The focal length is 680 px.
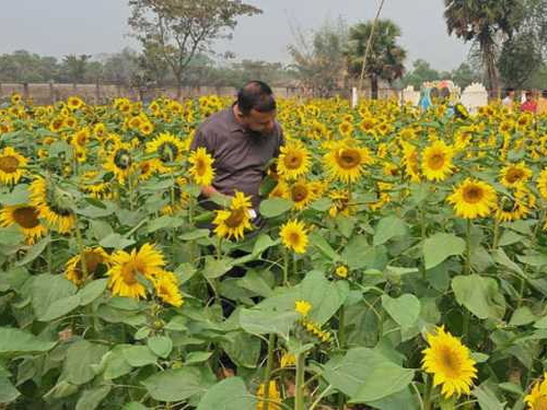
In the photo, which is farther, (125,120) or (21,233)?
(125,120)

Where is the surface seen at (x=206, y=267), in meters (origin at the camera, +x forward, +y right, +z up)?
(1.98, -0.20, -0.18)

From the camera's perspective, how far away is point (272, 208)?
2215mm

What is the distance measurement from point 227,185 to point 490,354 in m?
1.34

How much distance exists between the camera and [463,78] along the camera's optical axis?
245 ft

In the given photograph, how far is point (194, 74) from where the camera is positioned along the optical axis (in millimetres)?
52060

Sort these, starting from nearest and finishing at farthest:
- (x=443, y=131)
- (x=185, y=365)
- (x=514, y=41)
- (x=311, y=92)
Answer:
(x=185, y=365) < (x=443, y=131) < (x=311, y=92) < (x=514, y=41)

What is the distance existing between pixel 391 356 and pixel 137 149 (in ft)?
7.77

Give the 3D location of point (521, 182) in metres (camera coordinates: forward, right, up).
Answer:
(2.58, 0.92, 0.09)

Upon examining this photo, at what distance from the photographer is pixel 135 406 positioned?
1.31 meters

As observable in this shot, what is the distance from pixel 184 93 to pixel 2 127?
2158 cm

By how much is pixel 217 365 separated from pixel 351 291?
2.45ft

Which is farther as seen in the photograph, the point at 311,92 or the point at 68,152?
the point at 311,92

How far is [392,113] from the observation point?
26.1 ft

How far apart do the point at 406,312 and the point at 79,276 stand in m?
0.91

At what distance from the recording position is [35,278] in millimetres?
1669

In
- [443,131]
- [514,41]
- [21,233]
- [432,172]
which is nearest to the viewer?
[21,233]

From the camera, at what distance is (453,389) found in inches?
50.5

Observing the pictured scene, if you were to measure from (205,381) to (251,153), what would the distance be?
178 centimetres

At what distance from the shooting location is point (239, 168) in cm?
306

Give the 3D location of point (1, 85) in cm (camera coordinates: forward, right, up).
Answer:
(2562, -1039, 456)

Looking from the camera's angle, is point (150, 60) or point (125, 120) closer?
point (125, 120)

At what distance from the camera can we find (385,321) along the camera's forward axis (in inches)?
75.2
